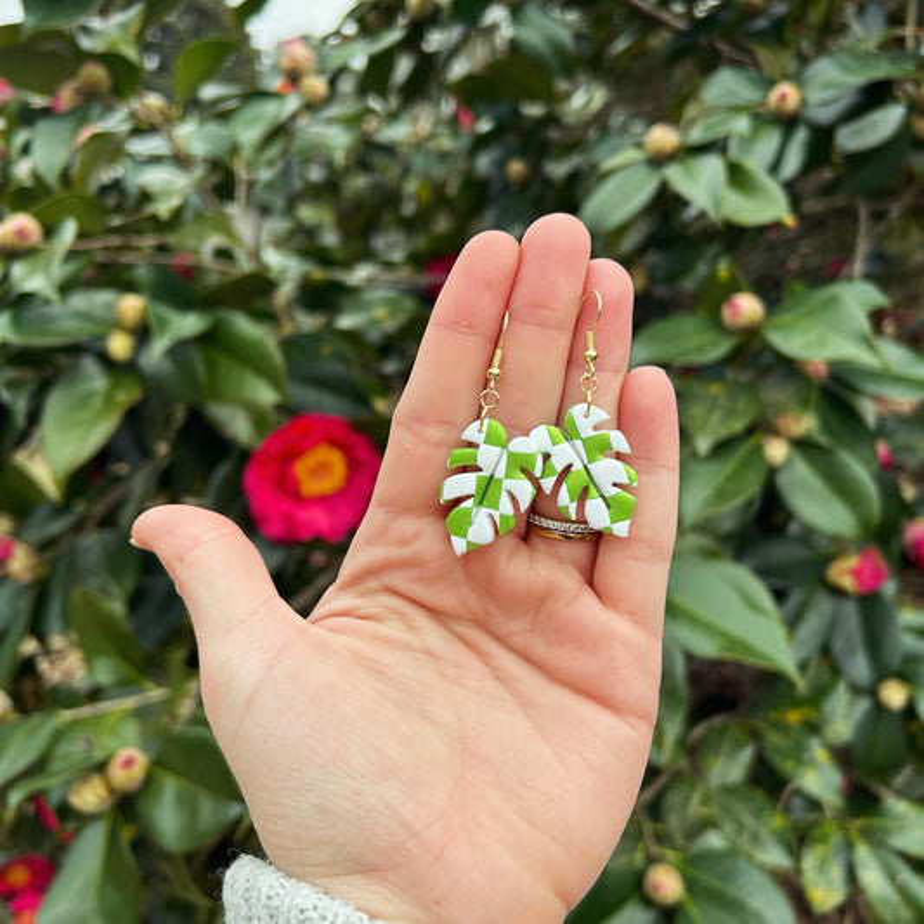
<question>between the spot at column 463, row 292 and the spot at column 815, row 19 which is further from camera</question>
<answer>the spot at column 815, row 19</answer>
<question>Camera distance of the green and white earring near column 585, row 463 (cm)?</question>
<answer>30.9 centimeters</answer>
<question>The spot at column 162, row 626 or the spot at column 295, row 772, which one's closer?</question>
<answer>the spot at column 295, row 772</answer>
